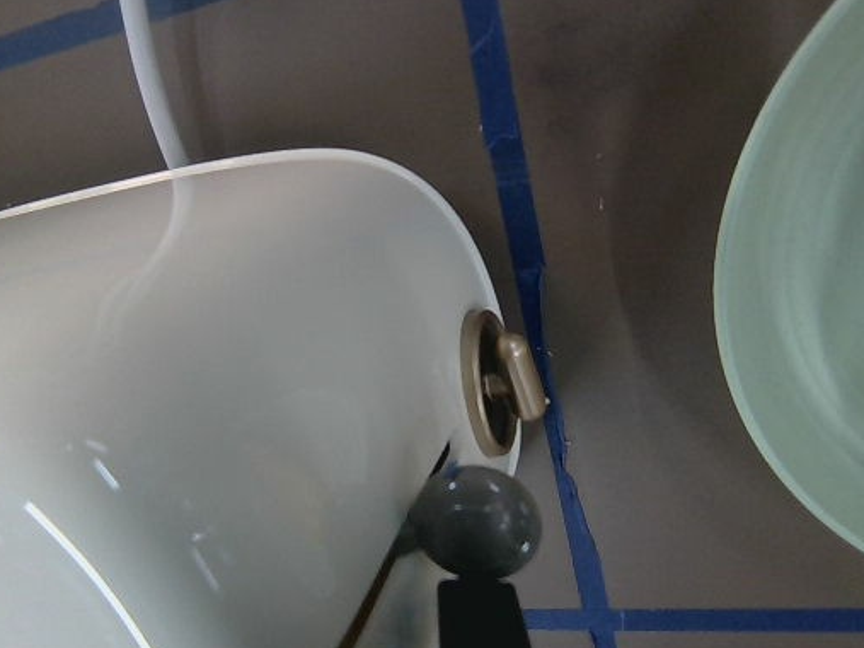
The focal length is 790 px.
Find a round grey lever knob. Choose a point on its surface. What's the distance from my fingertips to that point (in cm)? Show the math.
Where the fingertips would meet: at (477, 635), depth ≈ 16.0 cm
Round grey lever knob: at (476, 524), depth ≈ 15.9 cm
Forward = object depth − fingertip depth = 15.9 − 16.0 = -0.1 cm
Right of the fingertips ≈ 0.0 cm
Down from the fingertips ≈ -2.3 cm
Distance = √(forward² + right² + down²) = √((-0.1)² + 0.0² + (-2.3)²) = 2.3 cm
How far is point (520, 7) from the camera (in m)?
0.212
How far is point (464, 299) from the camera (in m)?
0.215
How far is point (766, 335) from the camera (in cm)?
21.3
